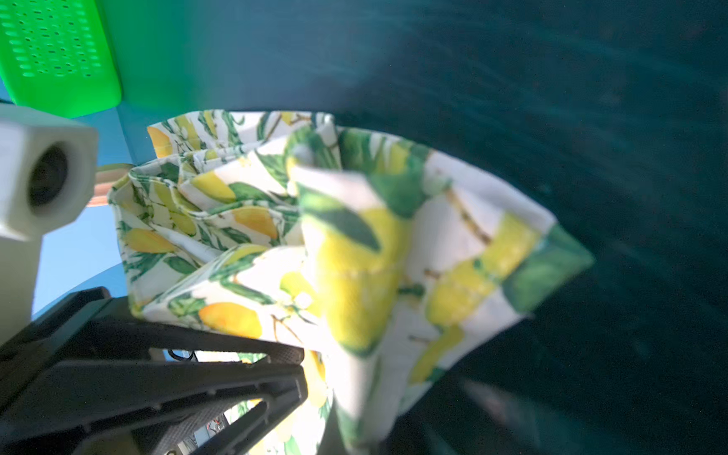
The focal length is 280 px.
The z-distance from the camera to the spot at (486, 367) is 67 millimetres.
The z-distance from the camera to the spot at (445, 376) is 76 millimetres.
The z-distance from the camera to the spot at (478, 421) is 73 millimetres.
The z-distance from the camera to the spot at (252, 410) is 100 millimetres.
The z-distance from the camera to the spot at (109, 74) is 347 millimetres.
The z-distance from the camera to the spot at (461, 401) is 75 millimetres.
